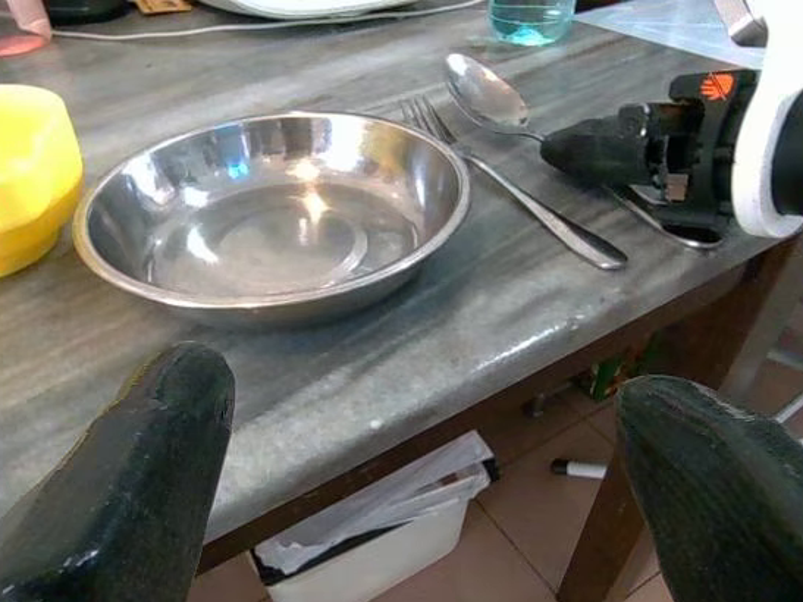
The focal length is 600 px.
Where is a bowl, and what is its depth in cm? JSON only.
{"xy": [269, 206], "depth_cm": 27.6}
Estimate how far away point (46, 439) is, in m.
0.189
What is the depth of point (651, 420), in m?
0.091
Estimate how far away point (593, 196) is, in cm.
28.3
